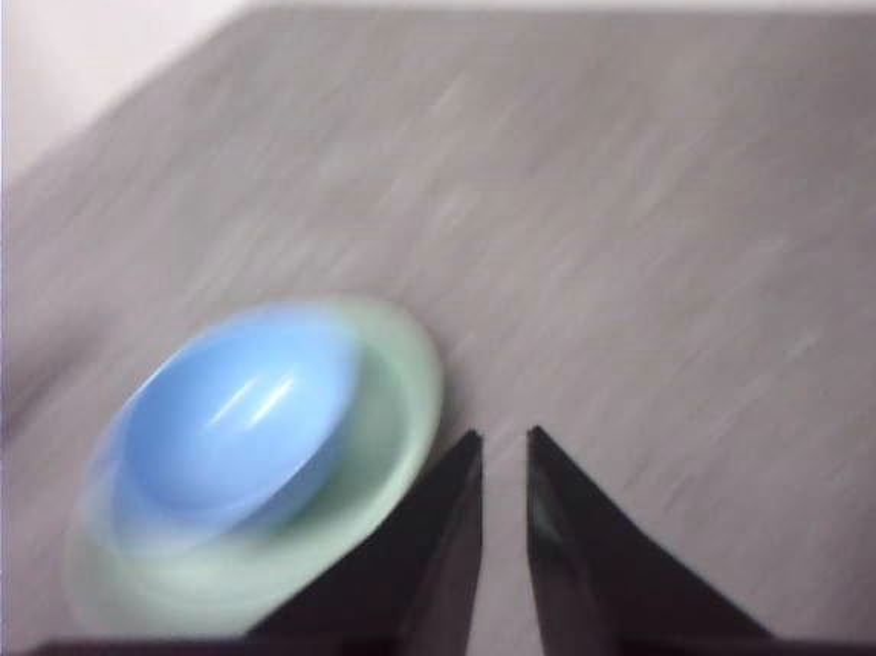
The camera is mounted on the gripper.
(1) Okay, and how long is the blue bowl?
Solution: 179 mm
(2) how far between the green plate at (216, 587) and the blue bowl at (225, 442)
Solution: 85 mm
